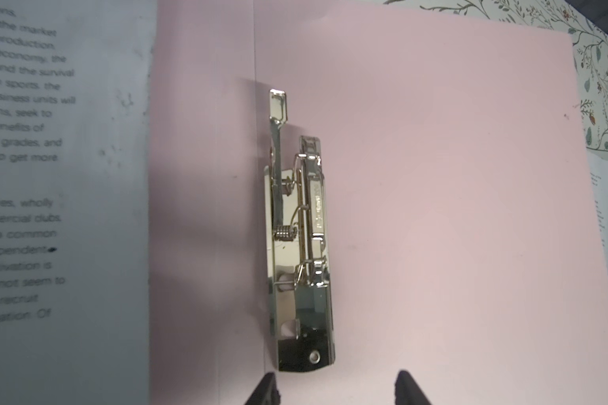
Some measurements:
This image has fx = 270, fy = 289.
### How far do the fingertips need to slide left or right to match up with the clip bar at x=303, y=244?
left 1.5cm

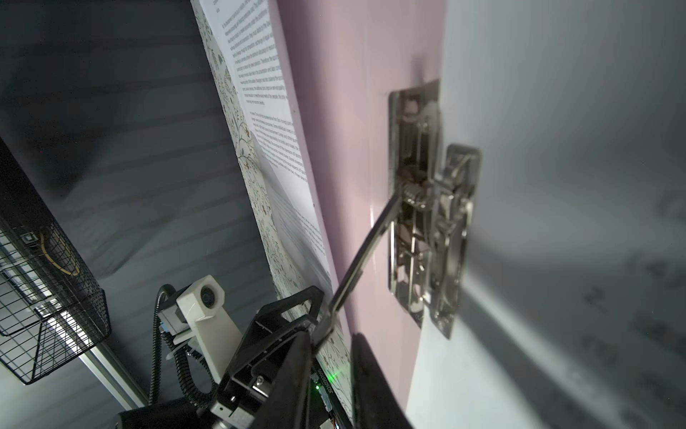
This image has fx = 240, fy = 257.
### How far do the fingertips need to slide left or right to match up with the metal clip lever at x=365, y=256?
right 1.4cm

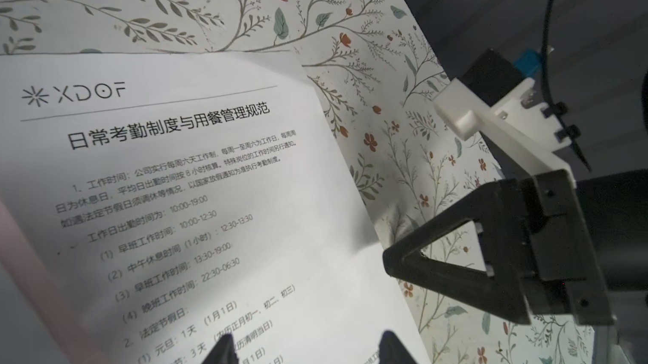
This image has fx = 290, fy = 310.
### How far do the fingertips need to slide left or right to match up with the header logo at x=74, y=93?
left 12.0cm

